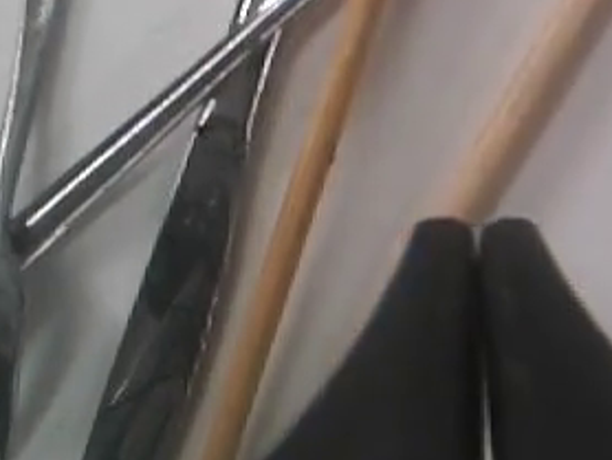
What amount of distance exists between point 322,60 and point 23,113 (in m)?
0.060

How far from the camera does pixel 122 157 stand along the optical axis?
220 millimetres

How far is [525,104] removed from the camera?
204mm

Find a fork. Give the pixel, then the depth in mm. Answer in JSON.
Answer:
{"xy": [23, 100], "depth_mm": 224}

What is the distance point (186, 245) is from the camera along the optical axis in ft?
0.722

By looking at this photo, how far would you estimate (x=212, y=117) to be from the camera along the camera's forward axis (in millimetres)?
215

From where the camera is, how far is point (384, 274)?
0.723ft

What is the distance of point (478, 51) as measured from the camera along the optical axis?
0.677ft

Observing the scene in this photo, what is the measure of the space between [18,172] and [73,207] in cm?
1.3

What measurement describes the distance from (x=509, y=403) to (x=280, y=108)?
0.133 meters

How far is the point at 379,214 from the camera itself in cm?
21.8

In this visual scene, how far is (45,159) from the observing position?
9.01 inches

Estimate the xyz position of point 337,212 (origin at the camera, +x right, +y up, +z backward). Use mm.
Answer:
(6, 3, -220)

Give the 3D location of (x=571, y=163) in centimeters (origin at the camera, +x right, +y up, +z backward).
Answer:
(5.1, 1.2, -20.7)
